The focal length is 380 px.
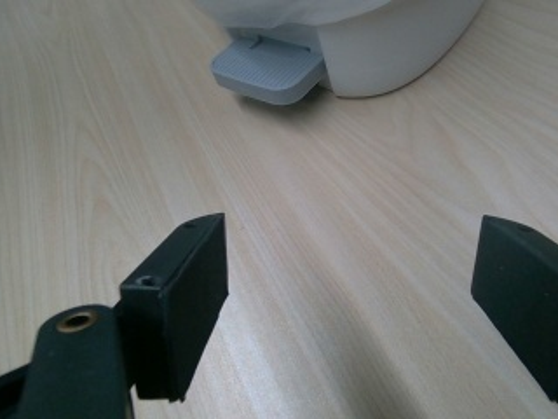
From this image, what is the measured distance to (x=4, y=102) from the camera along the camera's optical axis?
0.33 meters

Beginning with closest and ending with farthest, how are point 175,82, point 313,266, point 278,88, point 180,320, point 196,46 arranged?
point 180,320, point 313,266, point 278,88, point 175,82, point 196,46

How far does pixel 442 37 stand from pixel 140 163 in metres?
0.20

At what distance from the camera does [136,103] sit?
0.28 meters

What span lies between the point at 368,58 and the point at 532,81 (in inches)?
3.73

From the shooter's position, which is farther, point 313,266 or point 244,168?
point 244,168

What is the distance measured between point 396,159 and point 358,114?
4.2cm

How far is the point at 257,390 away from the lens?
6.01 inches

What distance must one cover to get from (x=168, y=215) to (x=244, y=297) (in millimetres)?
71

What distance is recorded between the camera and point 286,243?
187mm

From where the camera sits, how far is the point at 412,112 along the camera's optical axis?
8.29 inches

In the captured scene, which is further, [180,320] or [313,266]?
[313,266]

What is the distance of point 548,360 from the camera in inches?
2.68

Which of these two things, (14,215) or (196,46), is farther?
(196,46)

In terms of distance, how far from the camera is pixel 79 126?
28.7 cm

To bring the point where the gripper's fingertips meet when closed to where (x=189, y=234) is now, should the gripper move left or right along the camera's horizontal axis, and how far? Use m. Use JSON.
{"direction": "left", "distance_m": 0.039}

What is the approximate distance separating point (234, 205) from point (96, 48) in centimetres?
24.0

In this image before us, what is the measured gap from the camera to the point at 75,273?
0.21 m

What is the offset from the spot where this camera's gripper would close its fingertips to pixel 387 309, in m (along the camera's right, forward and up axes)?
(0.027, 0.045, -0.036)

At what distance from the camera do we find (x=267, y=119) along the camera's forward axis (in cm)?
23.9

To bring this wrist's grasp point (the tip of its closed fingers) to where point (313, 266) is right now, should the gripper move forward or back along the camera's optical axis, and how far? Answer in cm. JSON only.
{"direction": "forward", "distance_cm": 6.5}

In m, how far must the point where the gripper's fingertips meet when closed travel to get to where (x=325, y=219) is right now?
0.08

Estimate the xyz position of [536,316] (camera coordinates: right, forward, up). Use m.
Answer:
(0.052, 0.072, -0.022)

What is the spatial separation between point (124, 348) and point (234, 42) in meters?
0.21

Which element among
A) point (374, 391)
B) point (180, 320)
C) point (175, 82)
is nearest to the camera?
point (180, 320)

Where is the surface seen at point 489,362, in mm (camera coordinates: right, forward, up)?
(79, 135, -57)

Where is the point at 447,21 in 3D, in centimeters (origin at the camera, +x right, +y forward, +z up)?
(9.5, 20.4, 10.6)
